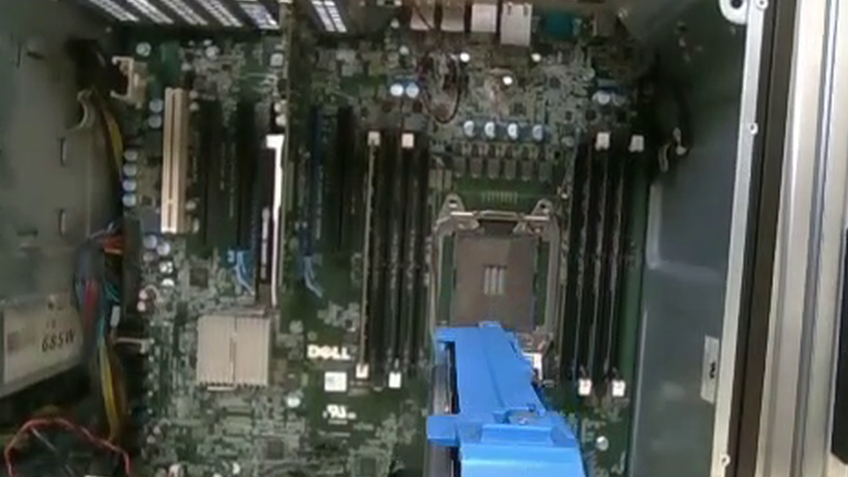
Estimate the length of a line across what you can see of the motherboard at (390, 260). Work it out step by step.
Physical size ≈ 31.7 cm
Edge pixels: (127, 260), (639, 260)
Apparent size = 639 - 127 = 512 px
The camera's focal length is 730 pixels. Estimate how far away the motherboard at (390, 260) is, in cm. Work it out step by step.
Depth = focal length * physical size / apparent size = 730 * 31.7 / 512 = 45.2 cm
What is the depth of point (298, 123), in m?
0.40
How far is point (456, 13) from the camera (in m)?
0.42
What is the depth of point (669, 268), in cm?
41.9
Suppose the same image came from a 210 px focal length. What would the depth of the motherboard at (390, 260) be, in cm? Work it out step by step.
Depth = focal length * physical size / apparent size = 210 * 31.7 / 512 = 13.0 cm
